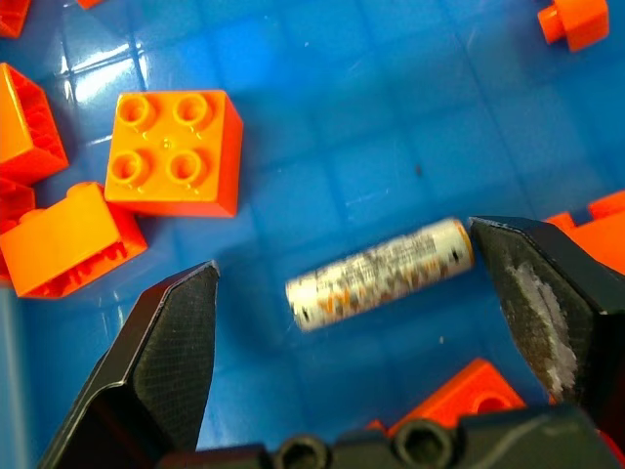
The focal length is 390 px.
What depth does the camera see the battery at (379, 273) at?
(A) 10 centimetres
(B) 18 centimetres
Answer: A
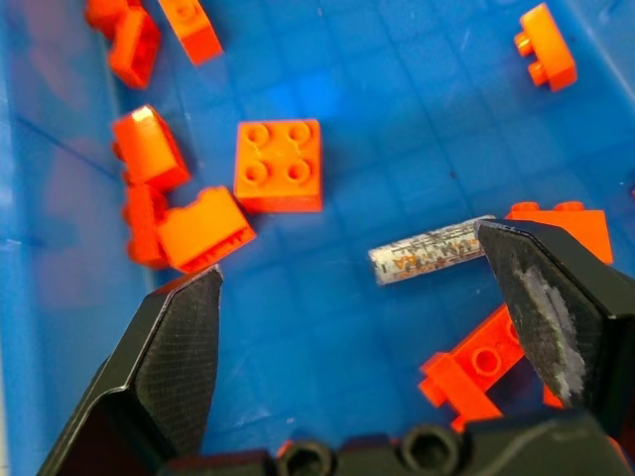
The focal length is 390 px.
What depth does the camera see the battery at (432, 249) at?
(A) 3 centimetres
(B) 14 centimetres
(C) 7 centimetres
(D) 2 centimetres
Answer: B
